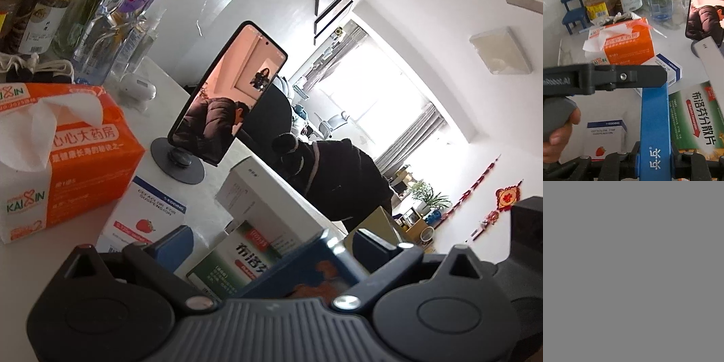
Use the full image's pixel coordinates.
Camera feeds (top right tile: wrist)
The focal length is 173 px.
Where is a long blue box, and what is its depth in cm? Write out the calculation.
Position in the image: (654, 130)
Endpoints: (640, 137), (670, 137)
Apparent size = 670 - 640 = 30 px
Real size ~ 2.2 cm
Depth = focal length * real size / apparent size = 173 * 2.2 / 30 = 12.7 cm
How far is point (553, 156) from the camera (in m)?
0.165
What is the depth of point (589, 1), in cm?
40.1
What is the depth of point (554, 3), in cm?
40.9
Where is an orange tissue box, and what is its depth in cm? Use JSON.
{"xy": [628, 42], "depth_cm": 29.4}
